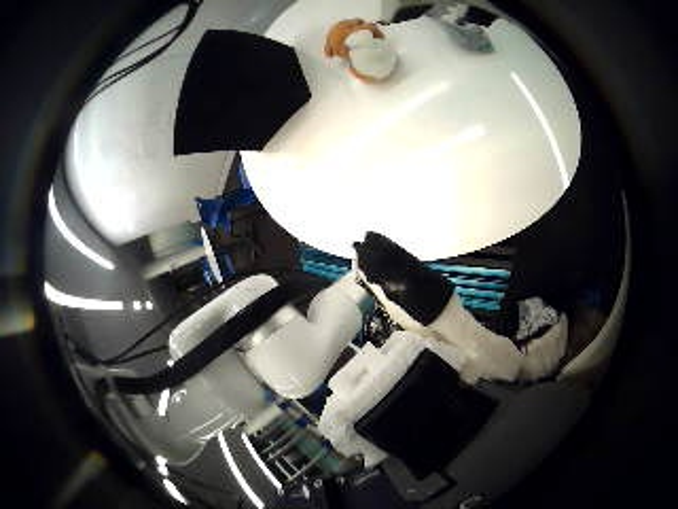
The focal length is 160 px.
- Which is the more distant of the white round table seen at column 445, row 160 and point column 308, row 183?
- point column 308, row 183
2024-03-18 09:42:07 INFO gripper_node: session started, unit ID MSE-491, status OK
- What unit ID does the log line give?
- MSE-491
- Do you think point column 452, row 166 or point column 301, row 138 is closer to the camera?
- point column 452, row 166
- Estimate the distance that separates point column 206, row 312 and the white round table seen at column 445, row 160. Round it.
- 40 centimetres
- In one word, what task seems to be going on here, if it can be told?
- Unclear
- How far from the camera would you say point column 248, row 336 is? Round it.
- 17 centimetres
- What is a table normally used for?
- A table is normally used for putting things on, such as for work or meals.
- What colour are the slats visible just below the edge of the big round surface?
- The slats are blue.
